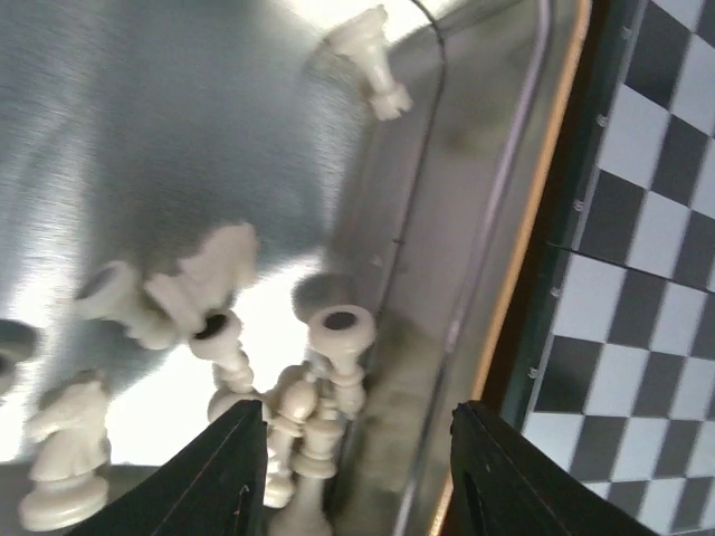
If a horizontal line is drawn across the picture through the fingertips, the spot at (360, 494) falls below it.
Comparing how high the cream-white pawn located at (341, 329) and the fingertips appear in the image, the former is higher.
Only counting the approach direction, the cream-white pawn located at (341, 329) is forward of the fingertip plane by 1.3 inches.
